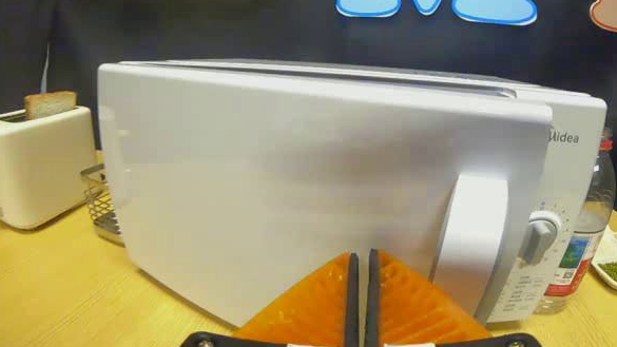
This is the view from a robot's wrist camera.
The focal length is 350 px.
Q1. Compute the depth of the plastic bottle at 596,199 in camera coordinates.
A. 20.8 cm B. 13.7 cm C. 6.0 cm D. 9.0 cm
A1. A

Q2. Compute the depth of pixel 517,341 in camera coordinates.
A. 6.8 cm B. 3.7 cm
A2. A

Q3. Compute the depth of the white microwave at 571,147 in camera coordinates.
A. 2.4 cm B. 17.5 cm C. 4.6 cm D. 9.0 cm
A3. B

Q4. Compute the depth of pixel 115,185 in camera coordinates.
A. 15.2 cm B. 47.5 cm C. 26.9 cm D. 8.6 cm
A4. C

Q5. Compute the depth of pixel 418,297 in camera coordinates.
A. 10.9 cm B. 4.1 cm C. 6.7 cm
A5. A

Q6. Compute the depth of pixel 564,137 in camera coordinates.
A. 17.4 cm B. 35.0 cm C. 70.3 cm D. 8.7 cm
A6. A

